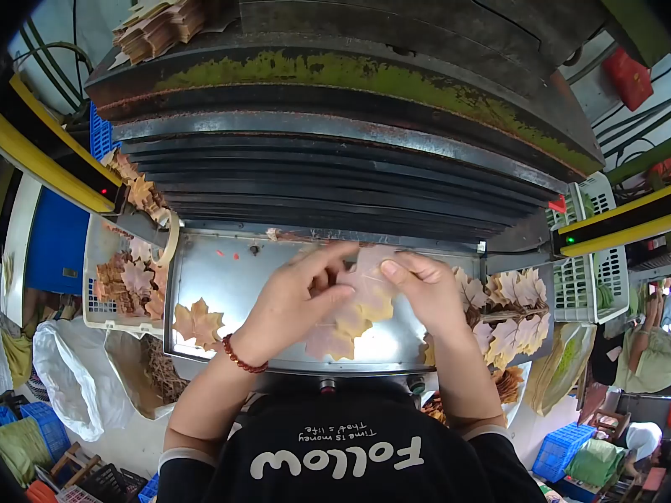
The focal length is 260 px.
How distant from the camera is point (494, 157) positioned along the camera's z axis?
188mm

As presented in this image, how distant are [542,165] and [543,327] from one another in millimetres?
369

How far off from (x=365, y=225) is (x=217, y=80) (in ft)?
0.86

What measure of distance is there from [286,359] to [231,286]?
0.14 metres

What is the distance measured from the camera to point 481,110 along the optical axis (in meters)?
0.14

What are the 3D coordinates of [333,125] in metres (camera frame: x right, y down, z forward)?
(-0.002, -0.093, 0.176)

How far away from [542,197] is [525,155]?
0.08 meters

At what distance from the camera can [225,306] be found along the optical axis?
354 millimetres

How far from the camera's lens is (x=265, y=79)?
0.439 ft

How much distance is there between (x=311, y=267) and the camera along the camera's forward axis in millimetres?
231

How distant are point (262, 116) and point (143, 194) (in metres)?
0.52

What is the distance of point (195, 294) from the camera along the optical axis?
35.3cm

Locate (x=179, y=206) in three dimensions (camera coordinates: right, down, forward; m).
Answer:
(-0.207, -0.061, 0.292)

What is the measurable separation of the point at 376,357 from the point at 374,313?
0.12m

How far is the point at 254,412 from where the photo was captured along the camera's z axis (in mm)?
423

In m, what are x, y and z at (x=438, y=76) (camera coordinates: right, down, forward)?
(0.062, -0.109, 0.122)

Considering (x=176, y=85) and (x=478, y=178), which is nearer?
(x=176, y=85)

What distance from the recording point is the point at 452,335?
0.24 m

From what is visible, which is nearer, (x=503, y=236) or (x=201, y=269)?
(x=201, y=269)

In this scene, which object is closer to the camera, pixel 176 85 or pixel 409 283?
pixel 176 85

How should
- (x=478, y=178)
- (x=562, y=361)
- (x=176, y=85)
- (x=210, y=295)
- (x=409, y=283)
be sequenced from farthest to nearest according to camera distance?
1. (x=562, y=361)
2. (x=210, y=295)
3. (x=409, y=283)
4. (x=478, y=178)
5. (x=176, y=85)

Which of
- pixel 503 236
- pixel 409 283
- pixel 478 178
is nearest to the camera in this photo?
pixel 478 178

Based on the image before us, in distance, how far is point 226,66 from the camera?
12.0cm
